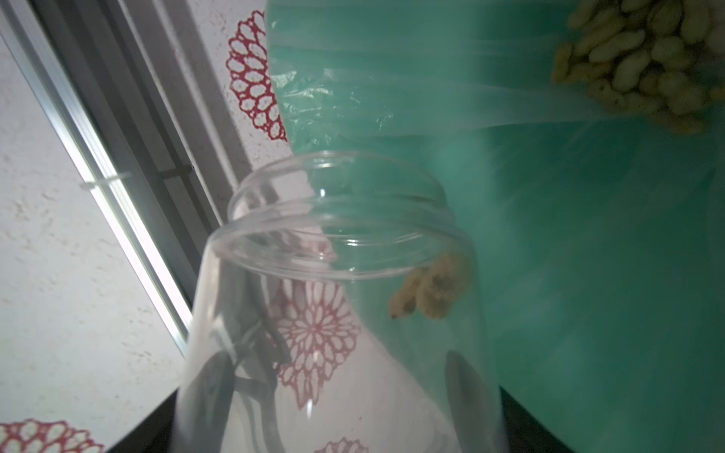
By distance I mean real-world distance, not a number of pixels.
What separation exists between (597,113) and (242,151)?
1.161ft

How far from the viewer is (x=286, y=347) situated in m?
0.080

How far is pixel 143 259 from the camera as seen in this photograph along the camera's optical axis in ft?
0.932

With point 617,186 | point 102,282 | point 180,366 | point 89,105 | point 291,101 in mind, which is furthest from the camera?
point 180,366

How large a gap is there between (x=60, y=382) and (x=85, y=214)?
0.191m

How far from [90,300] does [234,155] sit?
0.766 ft

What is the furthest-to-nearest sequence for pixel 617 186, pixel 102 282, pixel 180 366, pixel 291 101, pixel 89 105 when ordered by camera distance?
pixel 180 366 → pixel 102 282 → pixel 89 105 → pixel 617 186 → pixel 291 101

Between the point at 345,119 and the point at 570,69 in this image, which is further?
the point at 570,69

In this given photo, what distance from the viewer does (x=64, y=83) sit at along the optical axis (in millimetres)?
251

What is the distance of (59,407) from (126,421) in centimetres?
7.3

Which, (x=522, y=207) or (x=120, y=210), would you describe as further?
(x=120, y=210)

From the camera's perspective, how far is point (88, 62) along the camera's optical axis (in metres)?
0.246

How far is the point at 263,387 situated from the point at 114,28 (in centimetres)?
31.6

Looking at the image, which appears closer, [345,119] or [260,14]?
[345,119]

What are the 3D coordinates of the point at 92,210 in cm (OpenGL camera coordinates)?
(-29.1, 1.5, -29.3)

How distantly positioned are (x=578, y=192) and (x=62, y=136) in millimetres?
486

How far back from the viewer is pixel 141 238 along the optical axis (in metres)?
0.281

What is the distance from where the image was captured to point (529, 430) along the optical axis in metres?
0.064

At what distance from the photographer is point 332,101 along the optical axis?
0.146 meters

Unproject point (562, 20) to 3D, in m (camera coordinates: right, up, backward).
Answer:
(0.151, 0.132, -0.175)

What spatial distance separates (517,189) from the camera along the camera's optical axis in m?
0.184

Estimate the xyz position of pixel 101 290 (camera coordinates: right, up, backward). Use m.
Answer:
(-0.291, -0.075, -0.304)

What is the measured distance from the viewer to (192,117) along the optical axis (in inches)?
12.25
